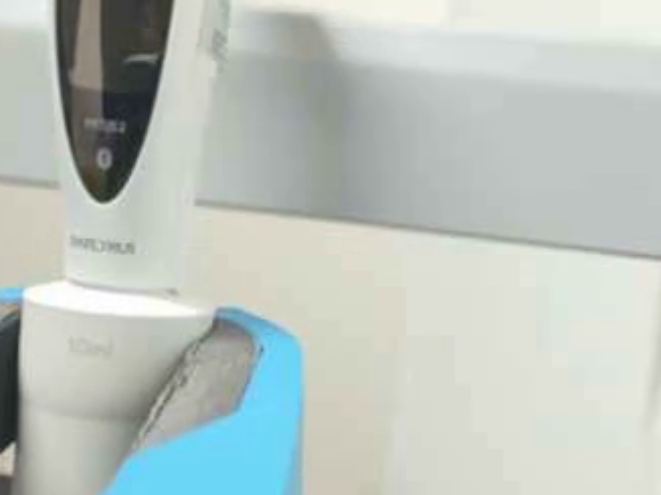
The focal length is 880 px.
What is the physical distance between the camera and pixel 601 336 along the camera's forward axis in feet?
1.01

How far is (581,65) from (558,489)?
0.18 meters

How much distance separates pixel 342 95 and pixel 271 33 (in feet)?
0.08

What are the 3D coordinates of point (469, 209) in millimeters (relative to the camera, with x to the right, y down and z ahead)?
(33, -9, 209)

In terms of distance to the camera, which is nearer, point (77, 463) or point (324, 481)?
point (77, 463)

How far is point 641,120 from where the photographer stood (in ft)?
0.66

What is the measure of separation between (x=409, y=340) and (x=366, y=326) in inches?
19.29

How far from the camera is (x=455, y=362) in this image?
17.11 inches

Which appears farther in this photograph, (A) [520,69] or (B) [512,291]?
(B) [512,291]

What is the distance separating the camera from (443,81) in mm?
210

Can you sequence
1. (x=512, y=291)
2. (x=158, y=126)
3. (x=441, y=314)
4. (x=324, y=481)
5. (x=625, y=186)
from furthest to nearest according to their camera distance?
(x=324, y=481) → (x=441, y=314) → (x=512, y=291) → (x=625, y=186) → (x=158, y=126)

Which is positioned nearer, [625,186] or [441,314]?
[625,186]

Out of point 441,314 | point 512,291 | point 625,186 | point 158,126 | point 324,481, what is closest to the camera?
point 158,126

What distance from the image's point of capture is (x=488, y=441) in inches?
15.35

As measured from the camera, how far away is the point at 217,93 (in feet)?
0.72

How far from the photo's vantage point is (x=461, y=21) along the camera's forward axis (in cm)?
45.5

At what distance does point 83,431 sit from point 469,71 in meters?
0.13

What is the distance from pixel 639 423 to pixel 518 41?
0.14 metres

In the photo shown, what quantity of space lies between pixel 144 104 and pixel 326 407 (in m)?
0.93

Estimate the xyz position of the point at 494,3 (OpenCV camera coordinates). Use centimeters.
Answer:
(7.8, -11.7, 41.7)

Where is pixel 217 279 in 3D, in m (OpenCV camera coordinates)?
(-0.131, 0.038, 1.030)

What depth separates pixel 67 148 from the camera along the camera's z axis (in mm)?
119

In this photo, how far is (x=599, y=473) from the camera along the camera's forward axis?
302 millimetres
